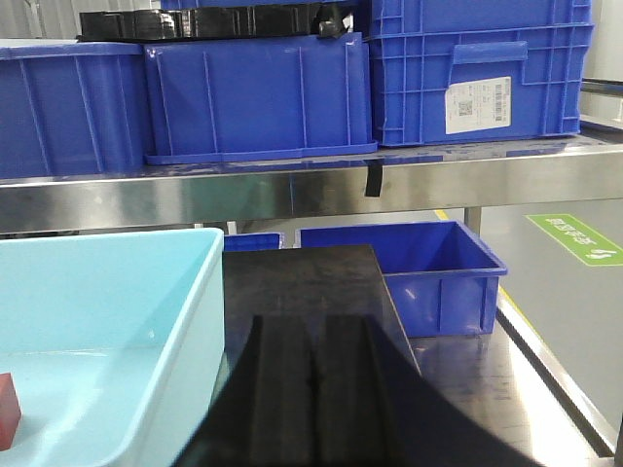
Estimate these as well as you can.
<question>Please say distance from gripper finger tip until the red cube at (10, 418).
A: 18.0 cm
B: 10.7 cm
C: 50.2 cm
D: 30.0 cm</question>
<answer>D</answer>
